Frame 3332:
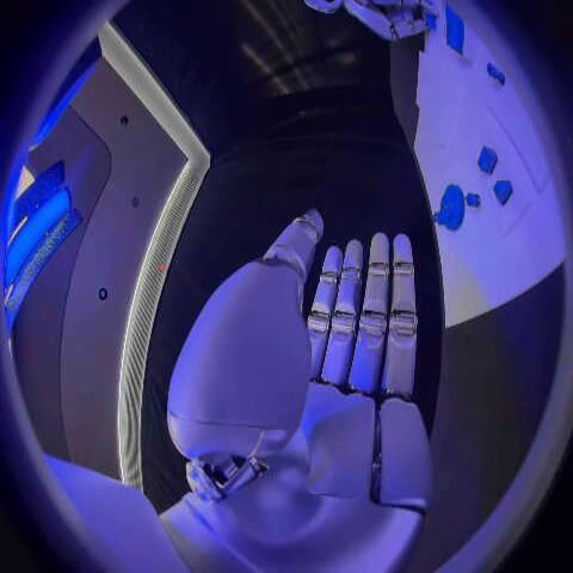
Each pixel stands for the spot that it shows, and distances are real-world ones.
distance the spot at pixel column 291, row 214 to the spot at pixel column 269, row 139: 72.4 centimetres
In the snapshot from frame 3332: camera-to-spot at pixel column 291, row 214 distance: 75.6 centimetres
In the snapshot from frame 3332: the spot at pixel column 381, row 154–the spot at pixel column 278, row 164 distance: 60.3 centimetres
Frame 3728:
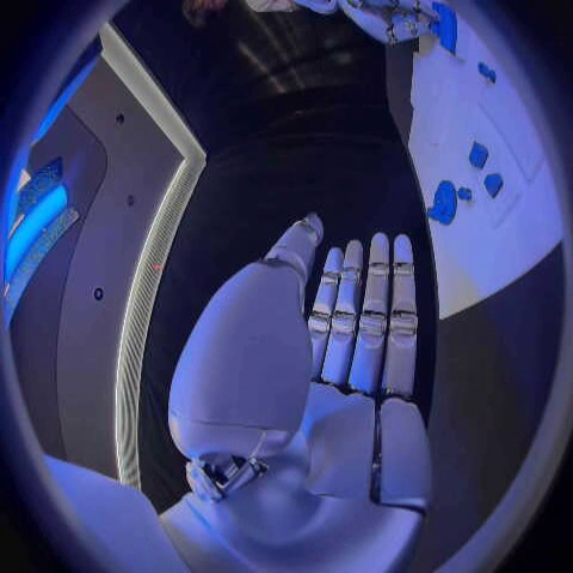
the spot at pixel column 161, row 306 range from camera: 103.6 centimetres
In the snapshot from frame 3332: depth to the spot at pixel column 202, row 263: 96.8 centimetres
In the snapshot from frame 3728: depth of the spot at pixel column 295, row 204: 75.4 centimetres
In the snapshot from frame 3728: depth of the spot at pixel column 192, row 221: 114.4 centimetres
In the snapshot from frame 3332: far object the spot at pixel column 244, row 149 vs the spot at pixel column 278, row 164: the spot at pixel column 244, row 149
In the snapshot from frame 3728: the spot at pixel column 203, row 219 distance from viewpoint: 107.5 centimetres
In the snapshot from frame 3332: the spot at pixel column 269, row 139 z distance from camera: 105.8 centimetres
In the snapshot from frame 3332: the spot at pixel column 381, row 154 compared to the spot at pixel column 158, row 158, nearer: the spot at pixel column 381, row 154
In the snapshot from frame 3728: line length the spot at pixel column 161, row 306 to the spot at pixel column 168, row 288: 13.4 centimetres
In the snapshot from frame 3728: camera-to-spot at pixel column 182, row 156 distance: 127.2 centimetres
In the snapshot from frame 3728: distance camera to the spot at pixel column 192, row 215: 117.6 centimetres
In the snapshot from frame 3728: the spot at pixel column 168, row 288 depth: 105.0 centimetres
